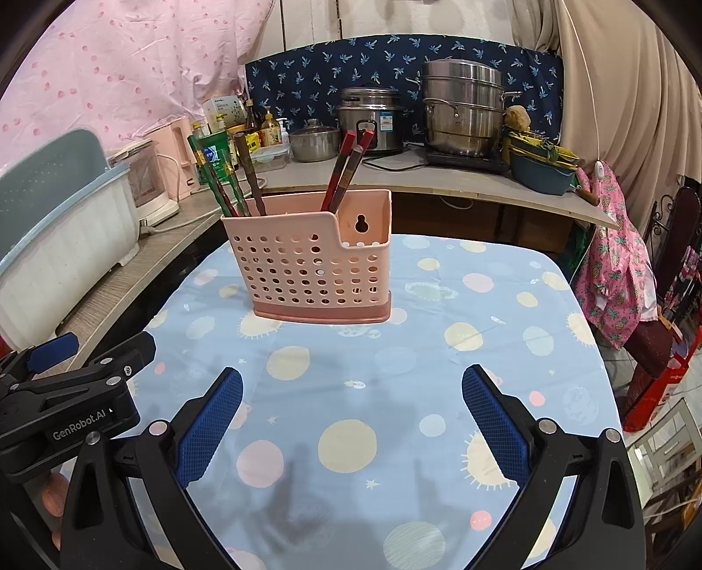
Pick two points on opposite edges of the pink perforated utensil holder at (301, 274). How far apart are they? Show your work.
True size ~ 15.9 cm
Opposite edges: (305, 192), (308, 322)
Apparent size = sqrt((308 - 305)**2 + (322 - 192)**2) = 130 px
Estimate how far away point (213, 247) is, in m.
0.588
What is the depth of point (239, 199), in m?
0.299
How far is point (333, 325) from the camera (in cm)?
33.2
